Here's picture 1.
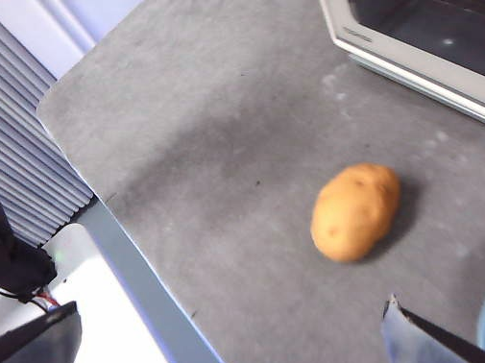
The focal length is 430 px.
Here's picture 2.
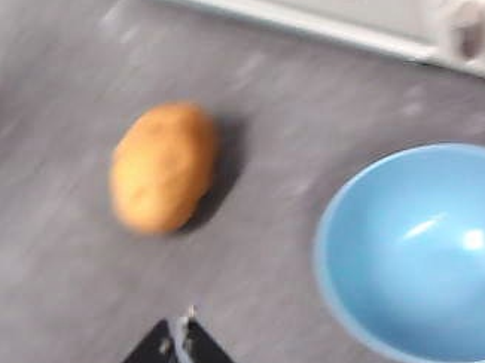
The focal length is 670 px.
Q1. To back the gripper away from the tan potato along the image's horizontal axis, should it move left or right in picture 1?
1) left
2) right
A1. 1

